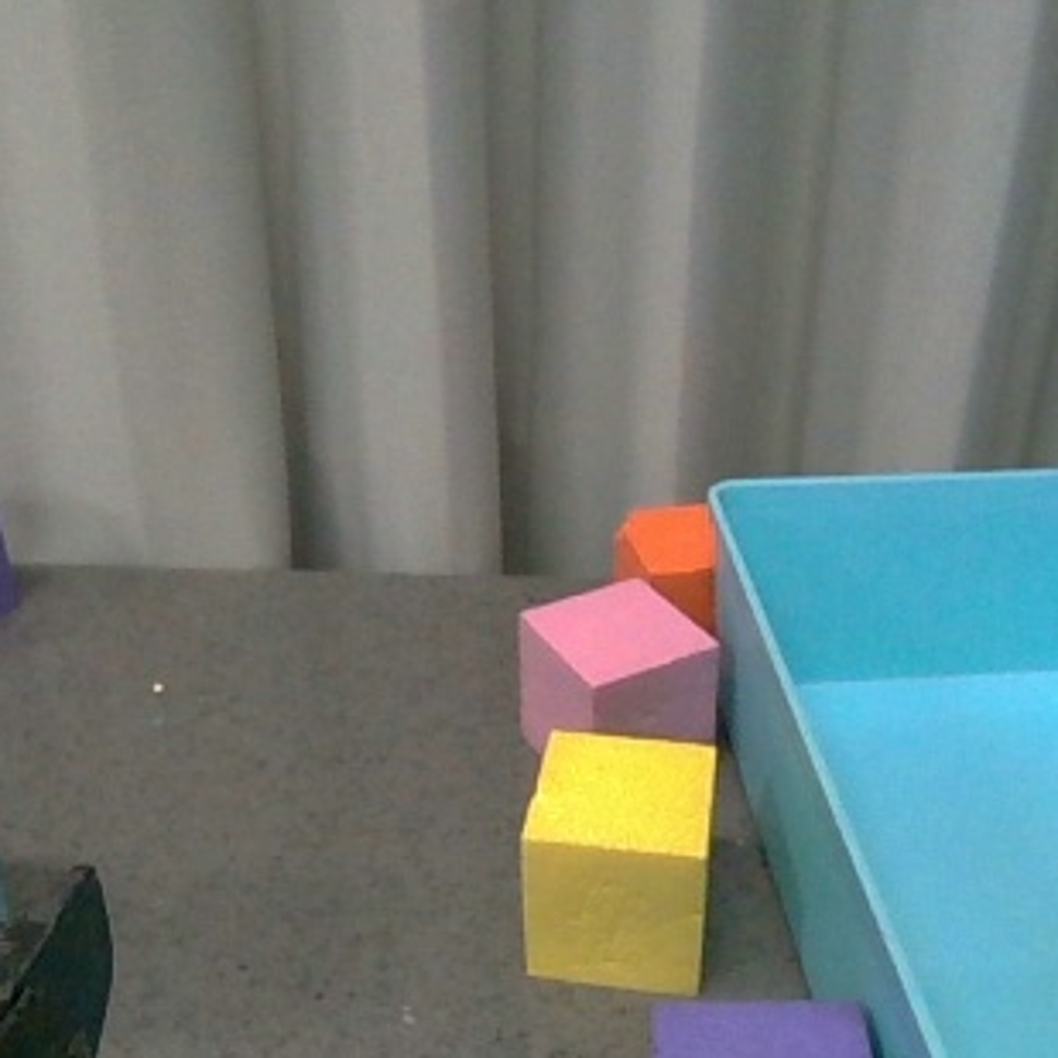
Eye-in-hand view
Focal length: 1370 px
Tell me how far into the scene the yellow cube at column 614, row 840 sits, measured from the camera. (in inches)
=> Relative to the camera, the yellow cube at column 614, row 840 sits at a depth of 16.8 in.
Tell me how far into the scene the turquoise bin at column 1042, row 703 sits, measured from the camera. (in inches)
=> Relative to the camera, the turquoise bin at column 1042, row 703 sits at a depth of 23.4 in.
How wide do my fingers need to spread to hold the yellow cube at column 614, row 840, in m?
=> A gripper closing on the yellow cube at column 614, row 840 needs an opening of about 0.059 m.
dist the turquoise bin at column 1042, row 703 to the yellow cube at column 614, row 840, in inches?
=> The straight-line distance between the turquoise bin at column 1042, row 703 and the yellow cube at column 614, row 840 is 10.3 in.
